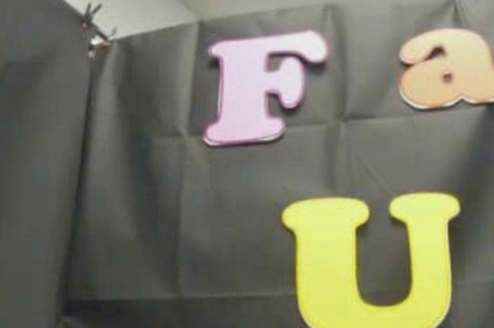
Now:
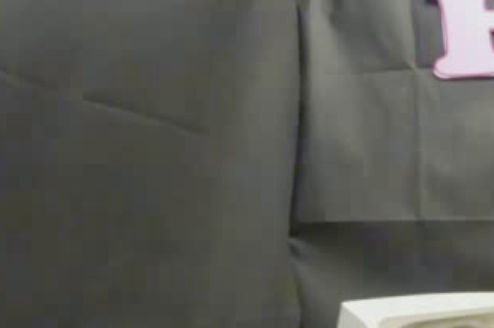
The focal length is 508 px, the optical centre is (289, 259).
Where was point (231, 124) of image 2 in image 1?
out of view
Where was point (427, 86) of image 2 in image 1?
[196, 155]
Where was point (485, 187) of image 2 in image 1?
[244, 261]
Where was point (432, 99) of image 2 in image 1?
[199, 169]
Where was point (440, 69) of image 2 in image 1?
[210, 136]
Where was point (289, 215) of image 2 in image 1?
[61, 294]
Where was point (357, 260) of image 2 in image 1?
out of view
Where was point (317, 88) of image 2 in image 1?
[96, 160]
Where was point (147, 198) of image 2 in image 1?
out of view
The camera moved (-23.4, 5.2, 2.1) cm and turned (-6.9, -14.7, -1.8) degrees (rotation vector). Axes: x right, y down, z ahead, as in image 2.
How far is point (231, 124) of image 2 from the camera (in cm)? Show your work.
Match in image 1: out of view, so can't triangulate
Estimated depth ~ 102.7 cm
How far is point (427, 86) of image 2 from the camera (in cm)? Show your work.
Match in image 1: (196, 155)
Lens distortion: too large to triangulate
Estimated depth ~ 110.0 cm
